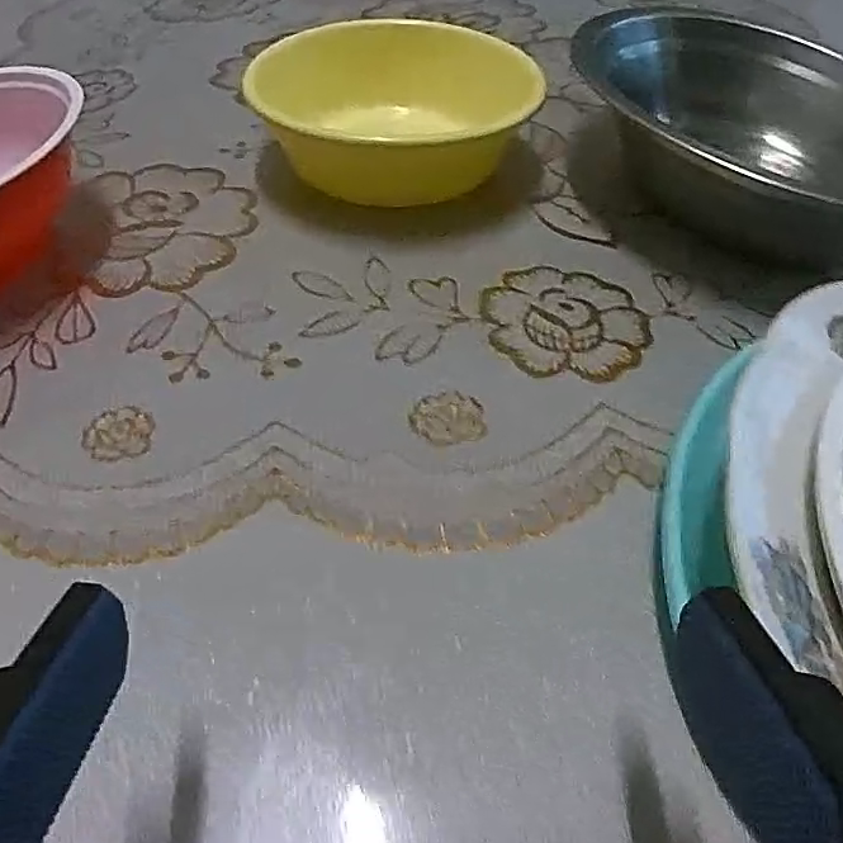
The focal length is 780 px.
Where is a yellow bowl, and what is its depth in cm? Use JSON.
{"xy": [396, 107], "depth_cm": 33.5}
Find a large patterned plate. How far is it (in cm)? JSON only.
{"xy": [785, 378], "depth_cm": 17.7}
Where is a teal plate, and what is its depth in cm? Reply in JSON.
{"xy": [686, 503], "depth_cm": 18.5}
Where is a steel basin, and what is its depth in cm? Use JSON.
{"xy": [772, 147], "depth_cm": 32.6}
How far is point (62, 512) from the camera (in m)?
0.19
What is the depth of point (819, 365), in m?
0.18
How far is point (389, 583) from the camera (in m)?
0.18
